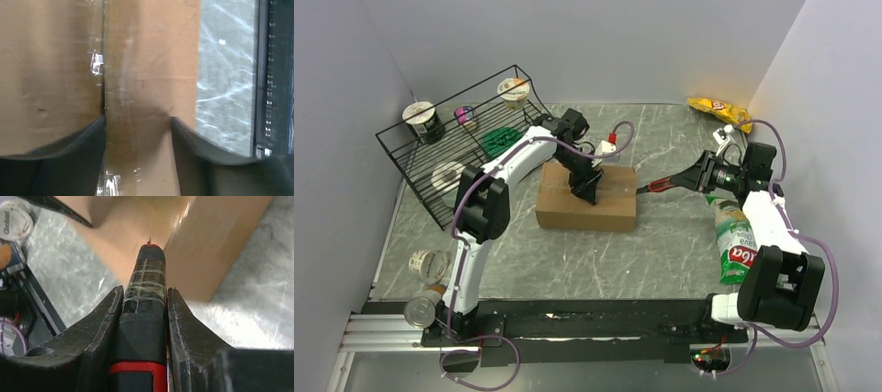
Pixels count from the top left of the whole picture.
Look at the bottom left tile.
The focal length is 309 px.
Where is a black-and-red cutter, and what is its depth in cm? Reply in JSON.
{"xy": [144, 338], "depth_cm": 11.2}
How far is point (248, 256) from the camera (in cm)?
32.0
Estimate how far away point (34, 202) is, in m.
0.290
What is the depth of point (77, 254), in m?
0.563
